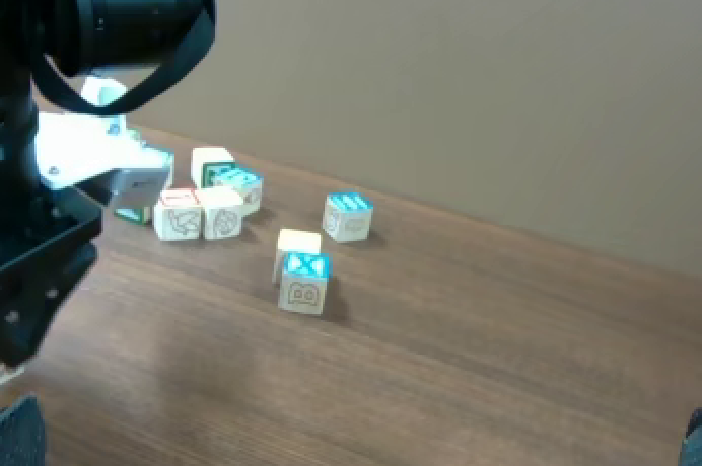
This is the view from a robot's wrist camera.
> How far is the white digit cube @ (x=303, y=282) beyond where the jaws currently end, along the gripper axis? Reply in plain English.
Approximately 30.3 centimeters.
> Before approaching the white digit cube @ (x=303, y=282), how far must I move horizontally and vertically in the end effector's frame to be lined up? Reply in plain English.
You'd move 4.2 centimeters left and 16.1 centimeters down.
